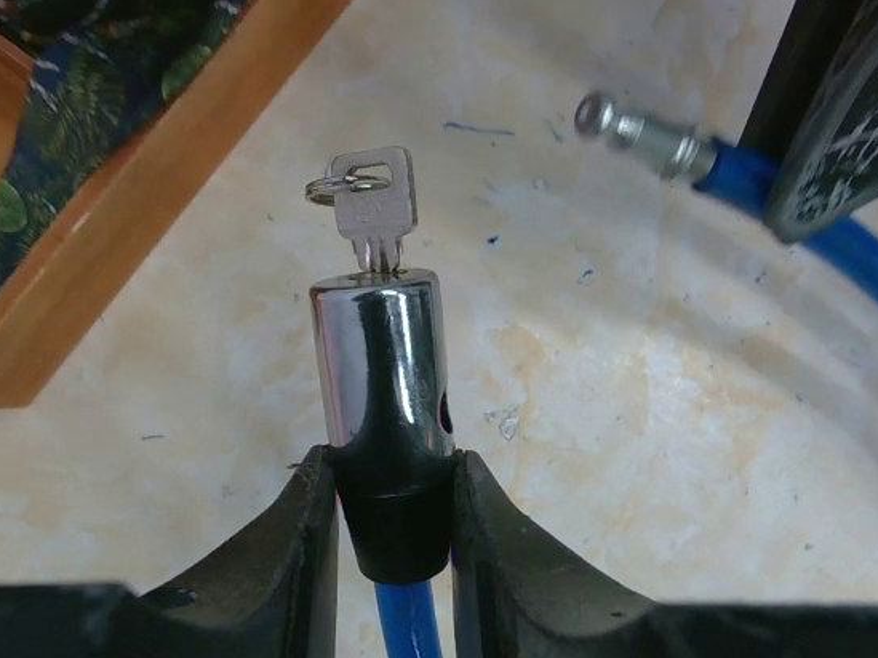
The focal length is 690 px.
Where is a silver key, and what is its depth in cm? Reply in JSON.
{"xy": [375, 213], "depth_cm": 13.5}
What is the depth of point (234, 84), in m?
0.206
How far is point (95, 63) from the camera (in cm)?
18.0
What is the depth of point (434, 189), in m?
0.237
